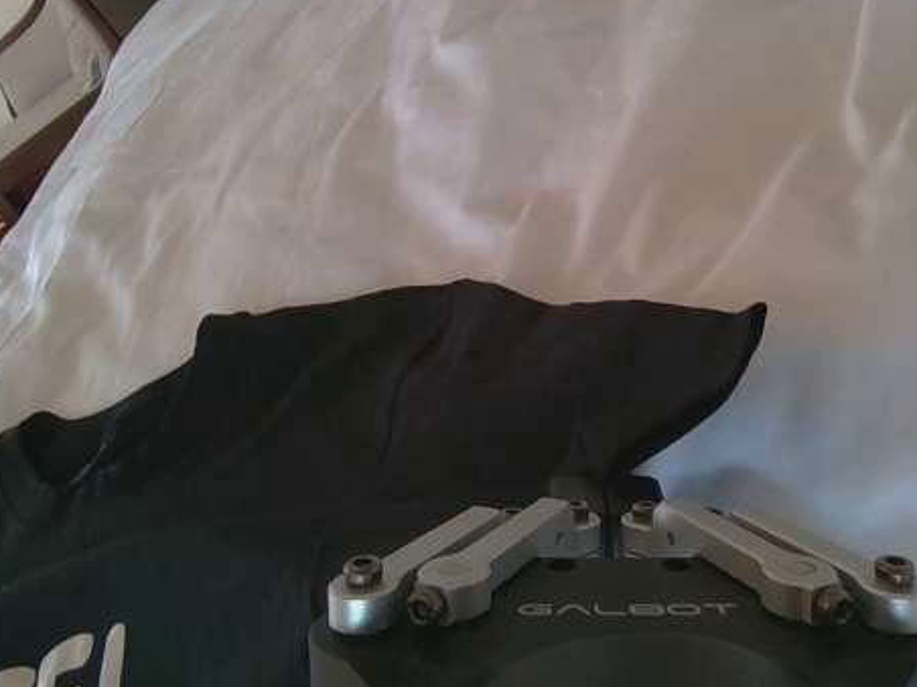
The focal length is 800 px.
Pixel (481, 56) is 0.000 meters above the bed.
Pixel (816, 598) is 0.070 meters above the bed.
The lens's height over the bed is 0.191 meters.
